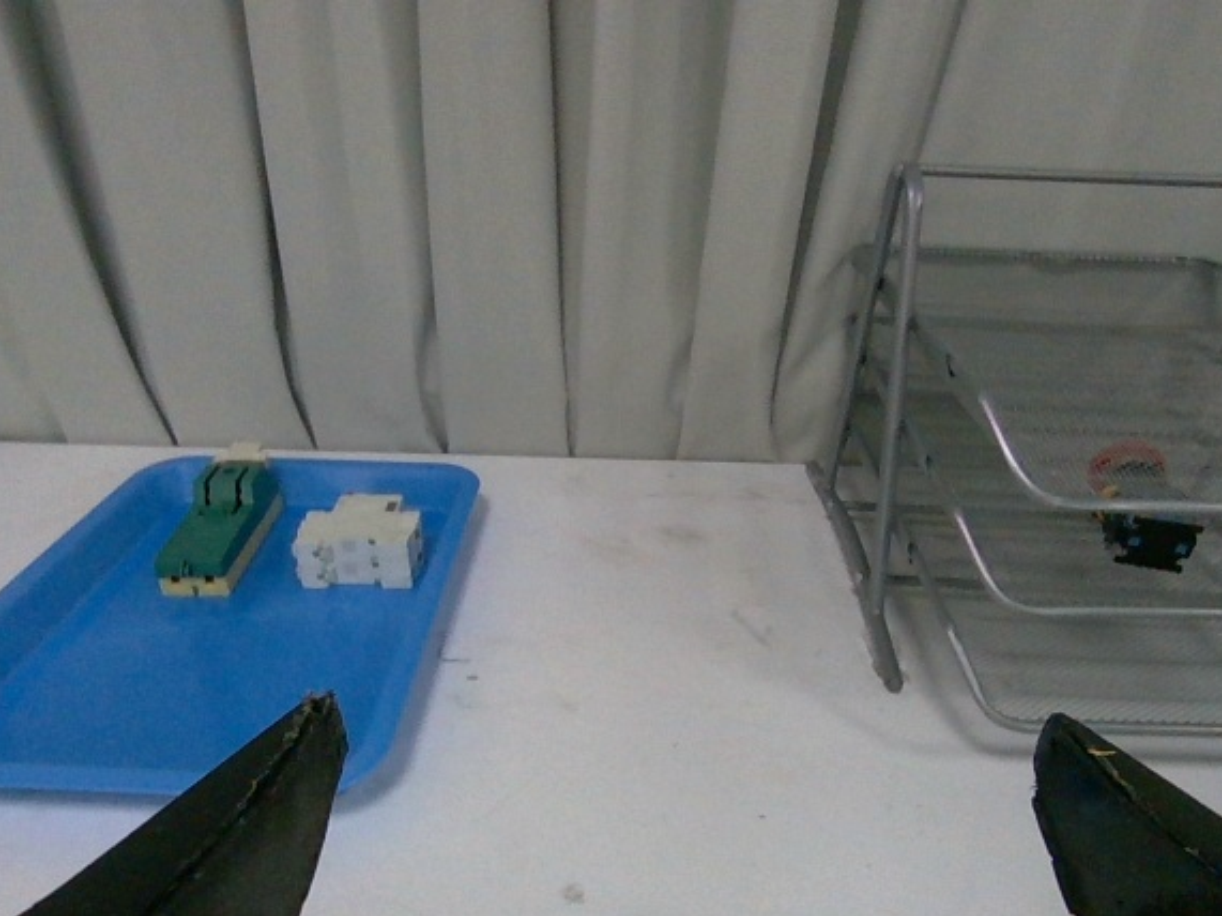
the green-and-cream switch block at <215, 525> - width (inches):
2
